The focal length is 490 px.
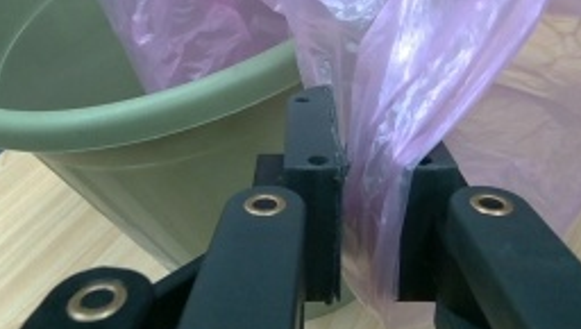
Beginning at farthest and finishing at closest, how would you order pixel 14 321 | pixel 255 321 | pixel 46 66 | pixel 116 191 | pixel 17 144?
pixel 14 321 > pixel 46 66 > pixel 116 191 > pixel 17 144 > pixel 255 321

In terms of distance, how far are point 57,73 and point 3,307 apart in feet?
0.62

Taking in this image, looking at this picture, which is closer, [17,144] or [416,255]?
[416,255]

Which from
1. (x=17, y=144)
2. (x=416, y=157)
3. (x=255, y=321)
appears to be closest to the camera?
(x=255, y=321)

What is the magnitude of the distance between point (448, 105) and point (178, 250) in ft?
0.47

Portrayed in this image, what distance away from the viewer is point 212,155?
0.15 metres

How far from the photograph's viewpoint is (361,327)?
0.925ft

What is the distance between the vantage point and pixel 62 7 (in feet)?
0.87

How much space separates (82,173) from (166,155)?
3.4cm

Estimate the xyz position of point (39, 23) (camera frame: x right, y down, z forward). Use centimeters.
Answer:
(-13.0, -7.4, 25.5)

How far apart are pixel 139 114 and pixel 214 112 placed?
2.2cm

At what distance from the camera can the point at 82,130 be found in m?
0.13

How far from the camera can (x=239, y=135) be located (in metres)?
0.15

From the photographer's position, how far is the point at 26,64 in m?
0.24

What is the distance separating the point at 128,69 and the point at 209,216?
0.16m

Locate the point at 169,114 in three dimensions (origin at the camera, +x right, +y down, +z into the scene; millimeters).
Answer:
(-31, -13, 125)

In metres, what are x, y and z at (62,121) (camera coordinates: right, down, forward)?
(-0.061, -0.012, 0.133)

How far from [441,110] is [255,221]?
40 mm

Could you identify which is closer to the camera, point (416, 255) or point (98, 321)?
point (98, 321)

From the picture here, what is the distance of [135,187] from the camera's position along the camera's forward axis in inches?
6.45

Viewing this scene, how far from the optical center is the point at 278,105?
14.0cm

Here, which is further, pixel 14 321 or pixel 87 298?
pixel 14 321

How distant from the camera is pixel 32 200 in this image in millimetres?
416
